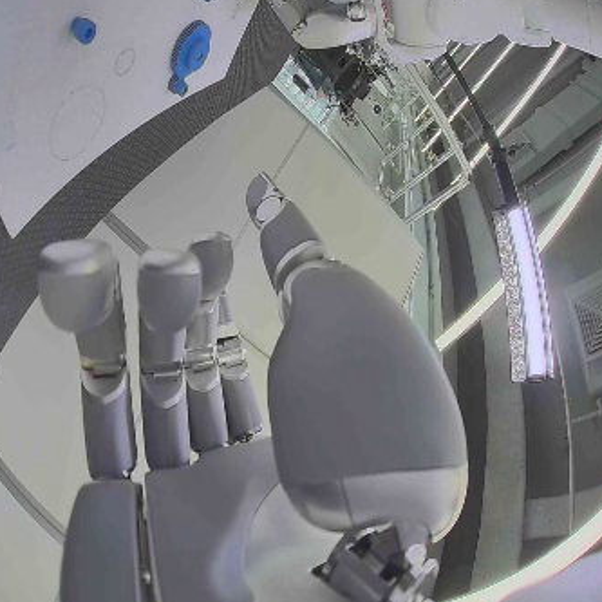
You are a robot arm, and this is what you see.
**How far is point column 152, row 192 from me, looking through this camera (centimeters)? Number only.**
92.6

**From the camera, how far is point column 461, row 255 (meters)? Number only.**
2.056

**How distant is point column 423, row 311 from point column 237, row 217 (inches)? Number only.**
69.5

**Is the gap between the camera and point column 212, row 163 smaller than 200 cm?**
yep

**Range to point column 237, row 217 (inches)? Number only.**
42.5

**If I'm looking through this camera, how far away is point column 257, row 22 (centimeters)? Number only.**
30.6

